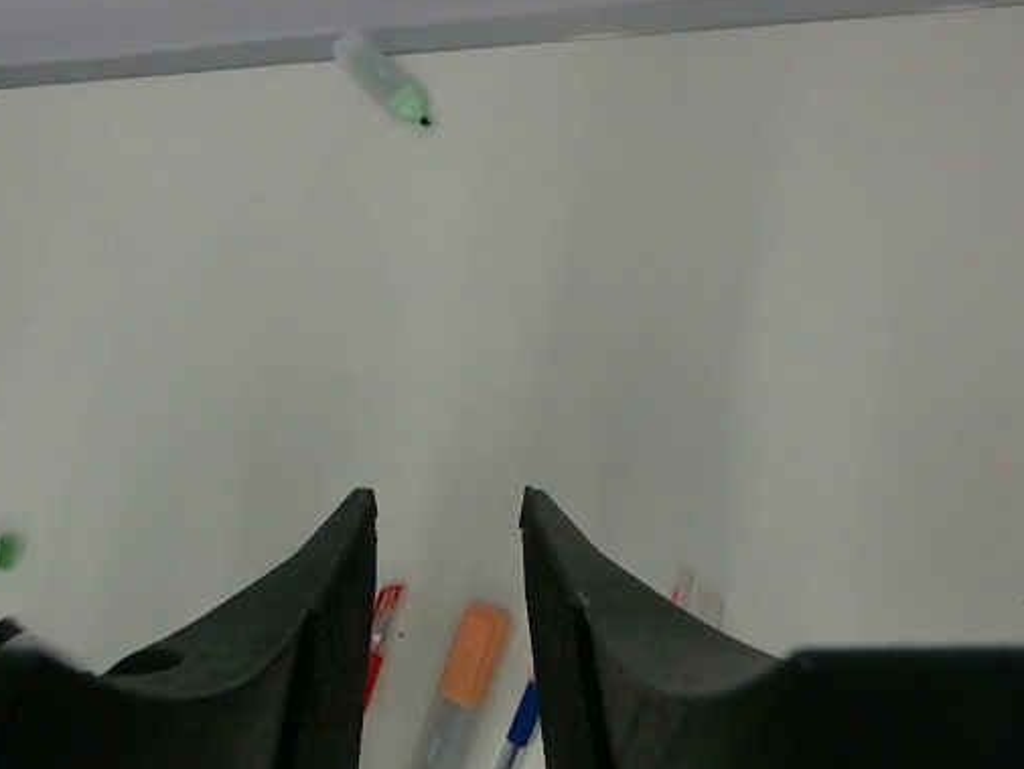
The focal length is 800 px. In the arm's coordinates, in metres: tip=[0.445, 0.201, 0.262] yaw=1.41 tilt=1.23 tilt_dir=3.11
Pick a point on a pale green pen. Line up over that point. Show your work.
Pale green pen: at (382, 74)
Spot straight below the gripper: (641, 611)
Offset right in the image: about -0.132 m
Offset up in the image: about 0.338 m
Image right, in the arm's axes = (cos(yaw), sin(yaw)) = (cos(1.41), sin(1.41)) = (0.160, 0.987)
Image up, in the arm's axes = (-sin(yaw), cos(yaw)) = (-0.987, 0.160)
Move = offset right * image right + offset up * image up = -0.132 * (0.160, 0.987) + 0.338 * (-0.987, 0.160) = (-0.355, -0.076) m
New position = tip + move = (0.445, 0.201) + (-0.355, -0.076) = (0.090, 0.125) m
Length of the move = sqrt((-0.355)^2 + (-0.076)^2) = 0.363 m
Lined up to begin with (within 0.02 m)? 0.363 >= 0.02, so no
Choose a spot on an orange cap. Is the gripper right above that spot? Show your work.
Orange cap: at (485, 625)
Spot straight below the gripper: (641, 611)
Offset right in the image: about -0.071 m
Offset up in the image: about -0.004 m
Image right, in the arm's axes = (cos(yaw), sin(yaw)) = (cos(1.41), sin(1.41)) = (0.160, 0.987)
Image up, in the arm's axes = (-sin(yaw), cos(yaw)) = (-0.987, 0.160)
Move = offset right * image right + offset up * image up = -0.071 * (0.160, 0.987) + (-0.004) * (-0.987, 0.160) = (-0.007, -0.071) m
New position = tip + move = (0.445, 0.201) + (-0.007, -0.071) = (0.438, 0.130) m
Length of the move = sqrt((-0.007)^2 + (-0.071)^2) = 0.071 m
Lined up (within 0.02 m)? 0.071 >= 0.02, so no
